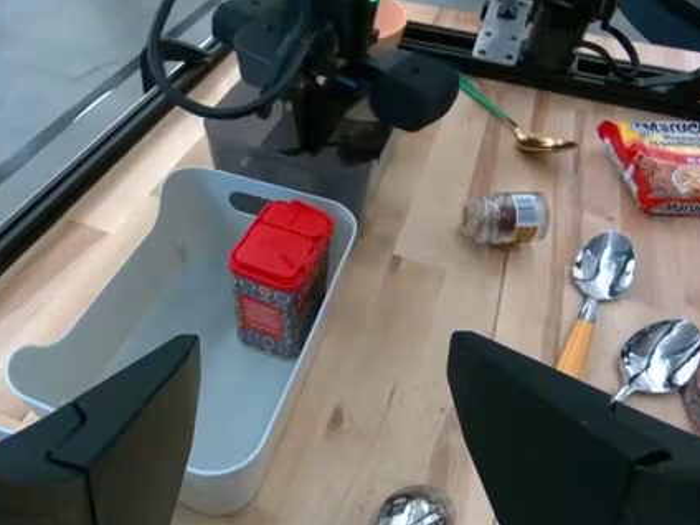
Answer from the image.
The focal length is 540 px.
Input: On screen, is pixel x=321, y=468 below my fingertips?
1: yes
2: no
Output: 1: yes
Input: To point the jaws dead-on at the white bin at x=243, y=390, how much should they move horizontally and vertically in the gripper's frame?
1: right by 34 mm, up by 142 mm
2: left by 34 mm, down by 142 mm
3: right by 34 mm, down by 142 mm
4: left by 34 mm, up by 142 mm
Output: 2: left by 34 mm, down by 142 mm
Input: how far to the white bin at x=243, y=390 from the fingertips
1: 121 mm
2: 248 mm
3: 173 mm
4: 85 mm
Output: 2: 248 mm
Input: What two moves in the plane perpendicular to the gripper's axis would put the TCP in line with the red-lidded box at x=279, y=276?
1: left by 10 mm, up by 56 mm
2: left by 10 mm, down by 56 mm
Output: 2: left by 10 mm, down by 56 mm
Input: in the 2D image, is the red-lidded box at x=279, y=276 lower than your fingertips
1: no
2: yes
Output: 1: no
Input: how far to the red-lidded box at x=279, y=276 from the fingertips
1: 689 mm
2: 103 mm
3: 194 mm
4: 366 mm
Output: 3: 194 mm
